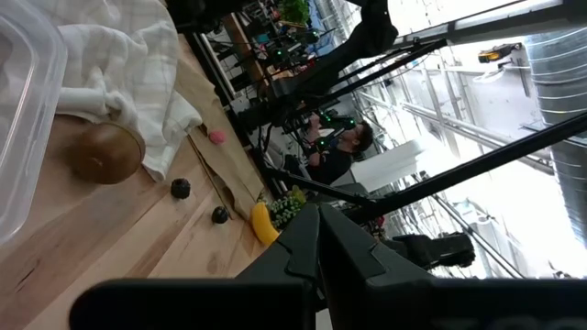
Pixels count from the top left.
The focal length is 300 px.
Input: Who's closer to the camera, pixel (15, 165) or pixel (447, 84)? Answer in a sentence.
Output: Between pixel (15, 165) and pixel (447, 84), the lens is nearest to pixel (15, 165).
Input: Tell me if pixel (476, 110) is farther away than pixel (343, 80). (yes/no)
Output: yes
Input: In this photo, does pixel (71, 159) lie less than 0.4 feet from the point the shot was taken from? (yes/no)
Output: no
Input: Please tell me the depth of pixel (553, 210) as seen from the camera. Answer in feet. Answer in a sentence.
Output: The scene depth at pixel (553, 210) is 10.3 feet.
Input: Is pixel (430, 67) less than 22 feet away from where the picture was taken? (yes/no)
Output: yes
